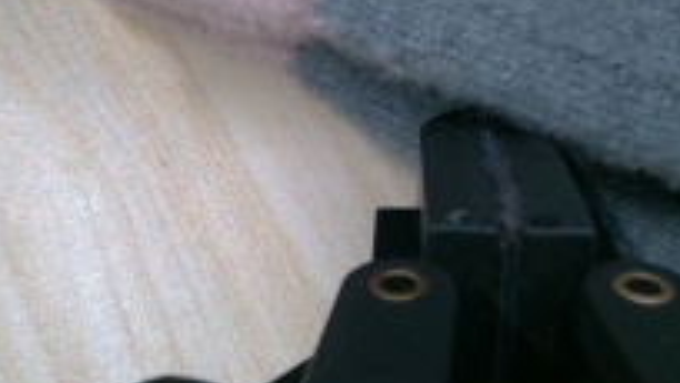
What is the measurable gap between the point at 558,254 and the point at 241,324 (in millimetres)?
58

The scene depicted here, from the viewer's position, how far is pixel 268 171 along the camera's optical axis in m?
0.120

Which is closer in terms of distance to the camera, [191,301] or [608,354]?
[608,354]

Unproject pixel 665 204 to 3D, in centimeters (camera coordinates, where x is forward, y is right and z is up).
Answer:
(9.0, 4.2, -0.2)

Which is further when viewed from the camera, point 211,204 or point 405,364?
point 211,204

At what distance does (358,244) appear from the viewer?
0.115 m

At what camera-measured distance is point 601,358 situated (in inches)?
2.46

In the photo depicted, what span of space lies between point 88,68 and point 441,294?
0.088m

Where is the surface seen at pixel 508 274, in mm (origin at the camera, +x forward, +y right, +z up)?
(73, 17, -8)

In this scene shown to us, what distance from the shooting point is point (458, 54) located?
0.267 ft

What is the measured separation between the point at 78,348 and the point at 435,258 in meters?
0.067

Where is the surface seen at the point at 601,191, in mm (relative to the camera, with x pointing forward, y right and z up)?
(92, 34, 0)

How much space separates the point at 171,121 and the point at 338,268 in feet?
0.125

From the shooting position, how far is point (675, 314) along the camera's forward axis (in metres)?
0.062

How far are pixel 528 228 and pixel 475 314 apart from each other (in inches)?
0.42

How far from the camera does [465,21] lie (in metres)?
0.082

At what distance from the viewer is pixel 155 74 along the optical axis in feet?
0.417

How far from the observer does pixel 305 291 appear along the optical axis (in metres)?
0.114

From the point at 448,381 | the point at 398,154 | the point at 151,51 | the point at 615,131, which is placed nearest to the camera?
the point at 448,381

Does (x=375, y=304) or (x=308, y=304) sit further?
(x=308, y=304)

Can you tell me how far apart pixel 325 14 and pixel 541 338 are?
50 mm

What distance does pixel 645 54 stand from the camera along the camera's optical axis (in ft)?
0.265

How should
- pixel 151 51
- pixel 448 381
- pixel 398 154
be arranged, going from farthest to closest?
pixel 151 51 → pixel 398 154 → pixel 448 381
